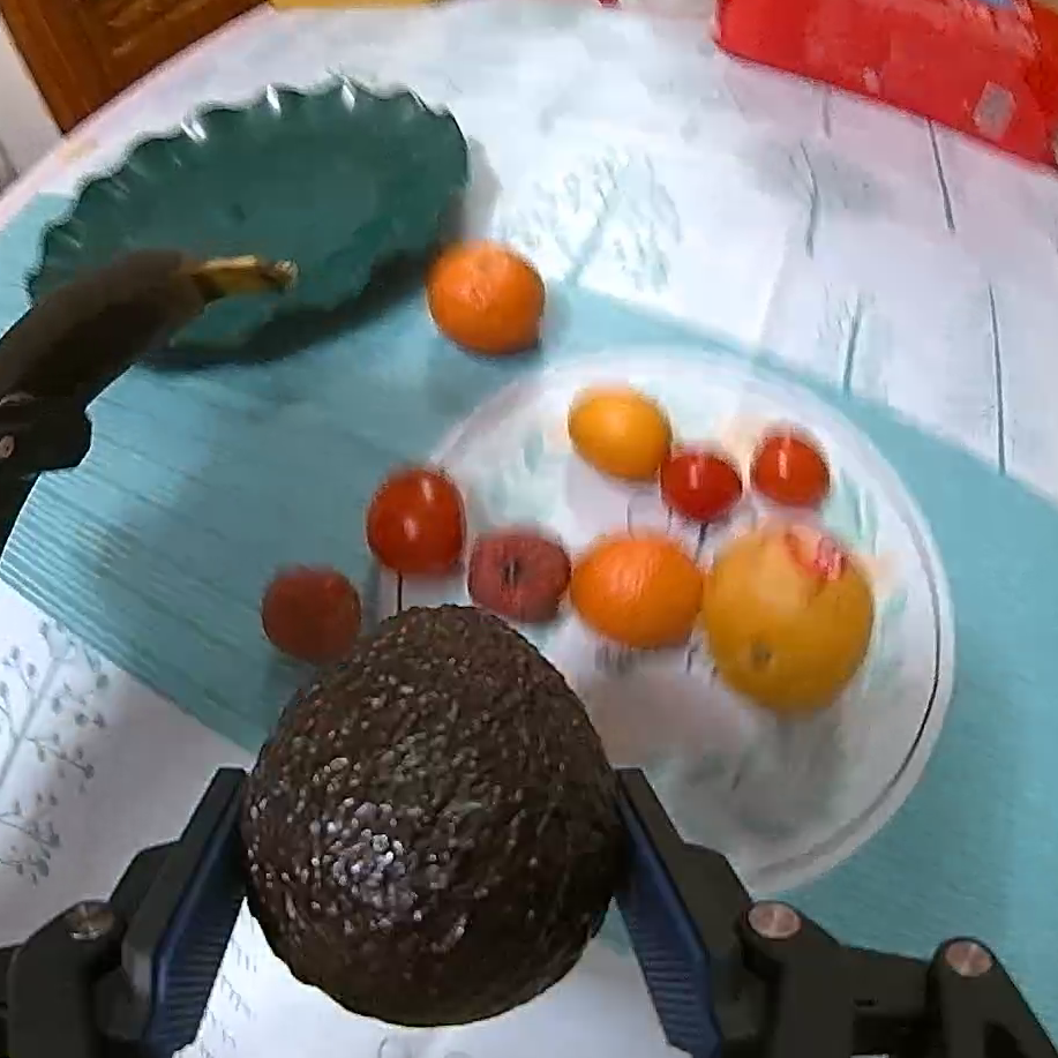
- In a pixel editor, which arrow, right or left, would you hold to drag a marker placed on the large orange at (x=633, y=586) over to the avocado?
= left
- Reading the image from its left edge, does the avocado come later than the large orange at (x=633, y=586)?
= no
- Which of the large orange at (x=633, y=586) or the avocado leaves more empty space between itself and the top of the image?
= the avocado
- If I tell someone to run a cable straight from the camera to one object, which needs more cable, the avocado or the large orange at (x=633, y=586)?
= the large orange
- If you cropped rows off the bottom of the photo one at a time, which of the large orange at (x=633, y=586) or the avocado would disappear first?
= the avocado
